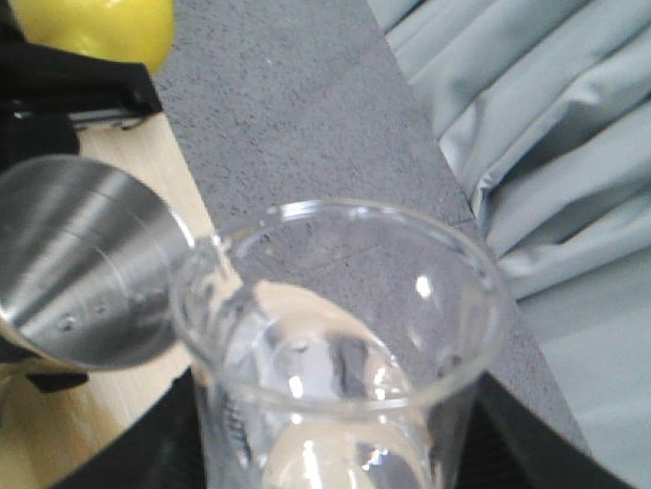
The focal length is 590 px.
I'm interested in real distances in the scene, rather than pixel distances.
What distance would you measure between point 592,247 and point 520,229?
0.216 ft

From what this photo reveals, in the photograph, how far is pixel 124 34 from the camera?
0.787 ft

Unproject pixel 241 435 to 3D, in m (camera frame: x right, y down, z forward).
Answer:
(-0.010, 0.023, 0.071)

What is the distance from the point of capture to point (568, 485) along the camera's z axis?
72 mm

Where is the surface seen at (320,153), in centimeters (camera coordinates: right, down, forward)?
(-0.4, -6.7, 43.4)

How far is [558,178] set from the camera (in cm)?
50.4

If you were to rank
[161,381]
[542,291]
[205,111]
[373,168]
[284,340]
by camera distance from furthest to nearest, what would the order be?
[542,291]
[373,168]
[205,111]
[161,381]
[284,340]

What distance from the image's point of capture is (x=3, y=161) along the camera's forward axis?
15.3 cm

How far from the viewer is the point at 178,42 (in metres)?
0.38

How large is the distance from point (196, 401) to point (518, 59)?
0.52 m

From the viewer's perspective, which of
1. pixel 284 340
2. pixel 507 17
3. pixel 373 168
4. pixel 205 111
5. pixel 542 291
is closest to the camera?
pixel 284 340

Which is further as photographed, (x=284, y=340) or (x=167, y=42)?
(x=167, y=42)

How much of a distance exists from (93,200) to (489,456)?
0.10 m

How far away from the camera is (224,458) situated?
8.5 centimetres

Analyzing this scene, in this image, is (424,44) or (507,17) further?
(424,44)

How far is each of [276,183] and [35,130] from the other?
0.23 metres

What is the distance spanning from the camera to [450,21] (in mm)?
554

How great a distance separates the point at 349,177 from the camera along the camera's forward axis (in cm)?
44.8

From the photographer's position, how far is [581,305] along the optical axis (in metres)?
0.55

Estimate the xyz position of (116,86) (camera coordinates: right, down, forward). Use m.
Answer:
(-0.069, -0.052, 0.198)

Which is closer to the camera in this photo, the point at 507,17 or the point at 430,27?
the point at 507,17

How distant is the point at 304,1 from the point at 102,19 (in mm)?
313

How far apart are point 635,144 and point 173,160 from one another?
14.00 inches
